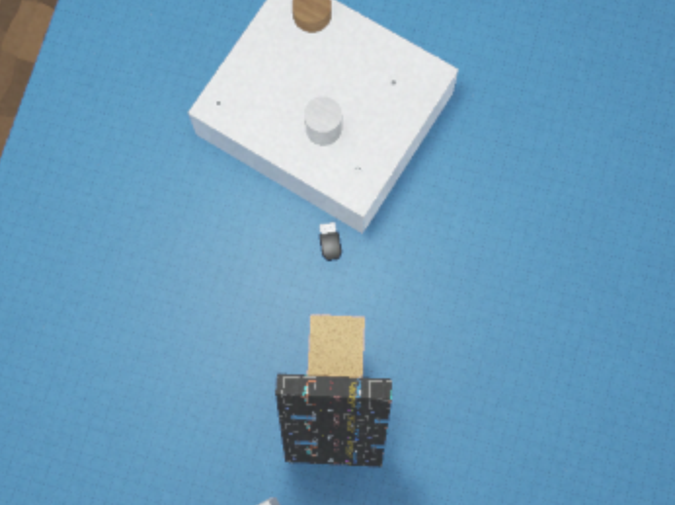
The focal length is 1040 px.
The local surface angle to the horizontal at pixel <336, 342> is 0 deg.
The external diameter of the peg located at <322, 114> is 35 millimetres.
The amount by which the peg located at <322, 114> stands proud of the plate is 37 millimetres.
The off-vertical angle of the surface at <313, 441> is 13 deg.
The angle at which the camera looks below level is 75 deg.
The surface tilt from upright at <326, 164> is 90 deg.
